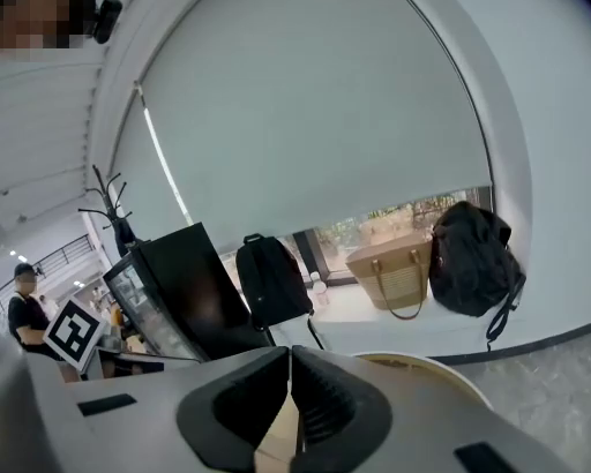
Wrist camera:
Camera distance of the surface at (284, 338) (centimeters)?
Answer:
Roughly 98.9 cm.
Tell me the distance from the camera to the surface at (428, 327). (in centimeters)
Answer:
Roughly 55.5 cm from the viewpoint.
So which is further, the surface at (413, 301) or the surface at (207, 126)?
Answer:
It's the surface at (207, 126).
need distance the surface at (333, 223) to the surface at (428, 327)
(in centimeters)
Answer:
The distance is about 62.6 cm.
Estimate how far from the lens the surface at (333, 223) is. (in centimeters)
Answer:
I'd estimate 83.7 cm.
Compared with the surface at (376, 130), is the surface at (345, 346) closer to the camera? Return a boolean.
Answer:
False
